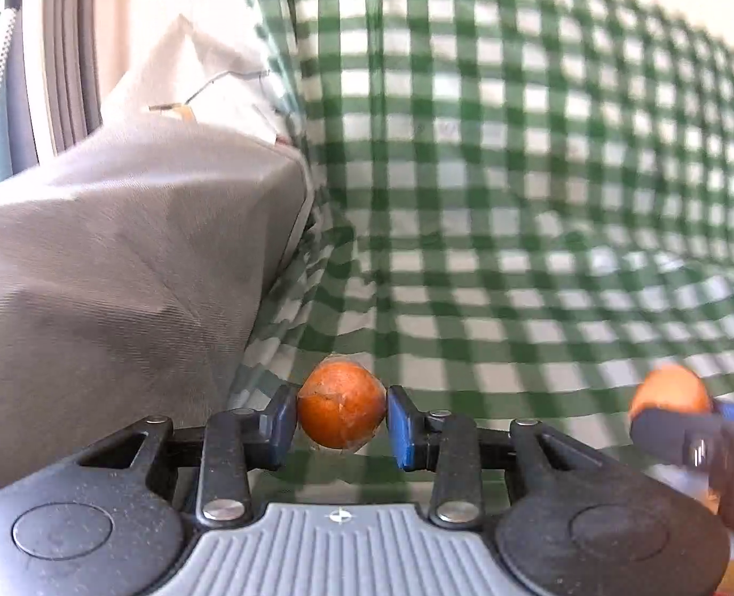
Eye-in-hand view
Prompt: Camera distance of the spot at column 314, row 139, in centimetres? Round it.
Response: 45 centimetres.

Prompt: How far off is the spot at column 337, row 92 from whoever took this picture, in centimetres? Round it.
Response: 43 centimetres.

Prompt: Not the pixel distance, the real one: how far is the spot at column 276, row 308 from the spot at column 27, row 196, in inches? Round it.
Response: 8 inches.

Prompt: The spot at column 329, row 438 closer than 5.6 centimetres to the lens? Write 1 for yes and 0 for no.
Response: 0

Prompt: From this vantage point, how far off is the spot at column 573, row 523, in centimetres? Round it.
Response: 5 centimetres.

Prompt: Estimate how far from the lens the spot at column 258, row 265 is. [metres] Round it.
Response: 0.26 metres.

